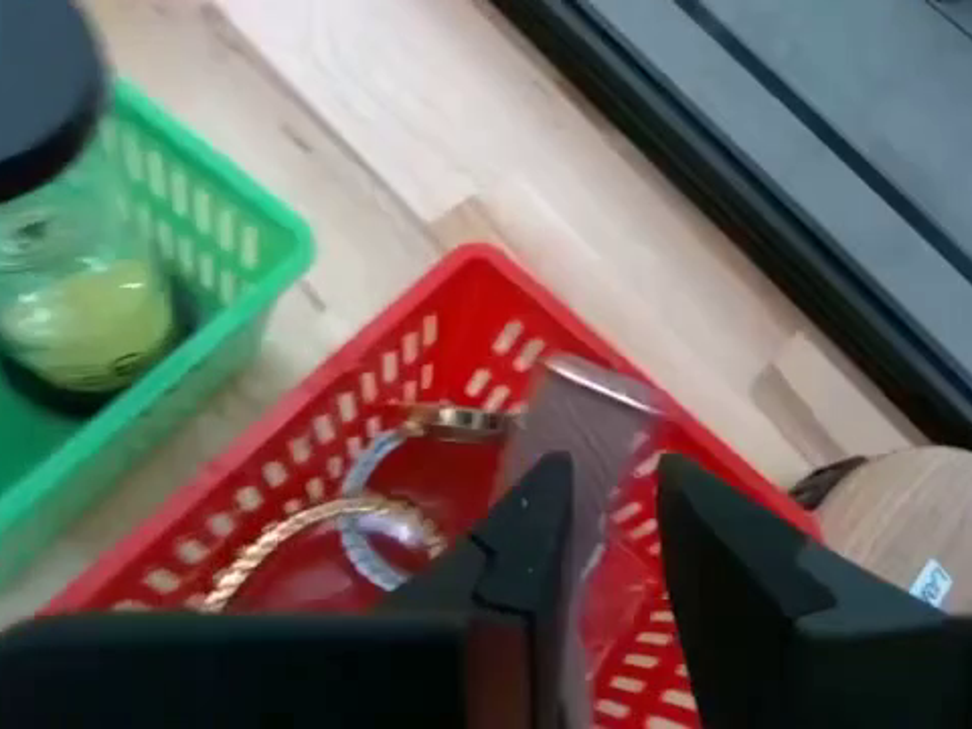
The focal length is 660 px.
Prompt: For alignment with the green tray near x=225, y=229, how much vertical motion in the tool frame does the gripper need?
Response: 3.2 centimeters up.

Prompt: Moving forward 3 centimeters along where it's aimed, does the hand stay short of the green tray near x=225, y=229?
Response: Yes.

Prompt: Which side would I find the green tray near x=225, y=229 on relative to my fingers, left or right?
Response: Left.

